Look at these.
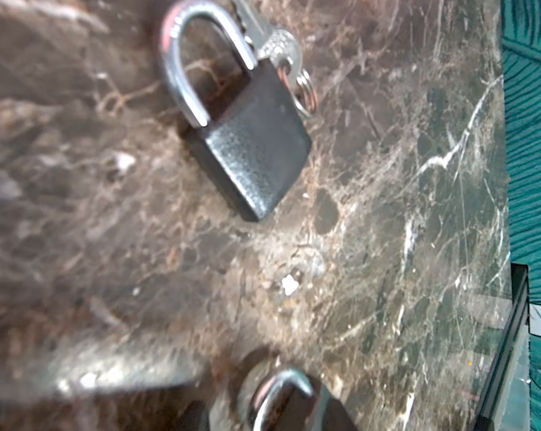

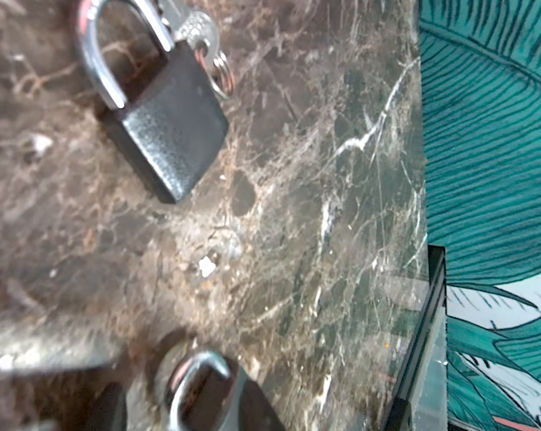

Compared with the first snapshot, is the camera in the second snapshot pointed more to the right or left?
right
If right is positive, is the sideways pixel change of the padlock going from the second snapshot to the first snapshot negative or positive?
positive
